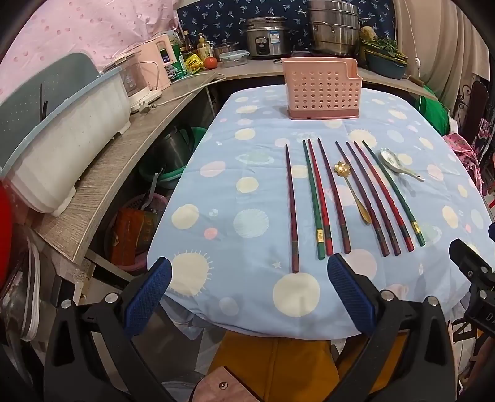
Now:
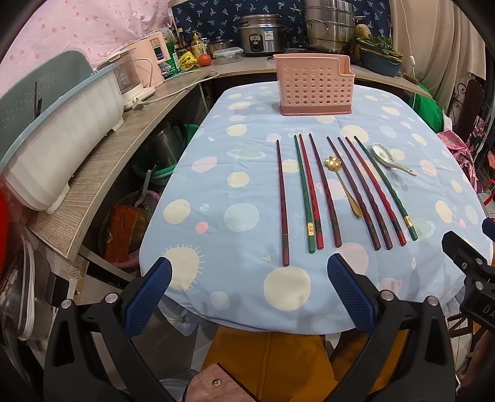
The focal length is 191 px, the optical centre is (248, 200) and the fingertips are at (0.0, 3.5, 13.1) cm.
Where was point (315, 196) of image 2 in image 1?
[325, 202]
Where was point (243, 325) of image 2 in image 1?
[250, 330]
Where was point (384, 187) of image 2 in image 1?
[392, 193]
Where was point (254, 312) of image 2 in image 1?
[261, 317]
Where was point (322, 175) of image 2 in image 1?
[331, 181]
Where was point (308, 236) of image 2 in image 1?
[318, 243]
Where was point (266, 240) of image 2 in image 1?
[276, 247]
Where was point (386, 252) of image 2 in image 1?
[394, 258]
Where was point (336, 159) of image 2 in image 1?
[345, 164]
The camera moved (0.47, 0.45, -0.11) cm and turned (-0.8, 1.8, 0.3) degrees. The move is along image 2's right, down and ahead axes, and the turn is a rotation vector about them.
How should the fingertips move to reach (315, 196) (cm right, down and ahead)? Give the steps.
Match in image 1: (325, 202)
Lens distortion: small
Corrected for the turn = (325, 202) rotated by (0.8, -1.8, -0.3) degrees = (318, 199)
Shift in x = 318 - 315 = 3 px, too small to triangulate
Depth by eye ~ 25.8 cm
Right of the camera ~ 9.6 cm
Down from the camera ~ -0.5 cm
From the fingertips = (right, down, depth) - fingertips = (9.6, -0.5, 25.8) - (0.0, 3.5, 13.1) = (9.6, -4.0, 12.7) cm
Between the fingers? no
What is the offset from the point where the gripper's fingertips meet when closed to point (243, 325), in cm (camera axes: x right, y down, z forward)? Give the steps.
Match in image 1: (250, 330)
Lens distortion: too large to triangulate
Depth by eye ~ 18.7 cm
Right of the camera ~ -0.5 cm
Down from the camera ~ 14.6 cm
From the fingertips = (right, down, depth) - fingertips = (-0.5, 14.6, 18.7) - (0.0, 3.5, 13.1) = (-0.5, 11.1, 5.6) cm
Between the fingers? no
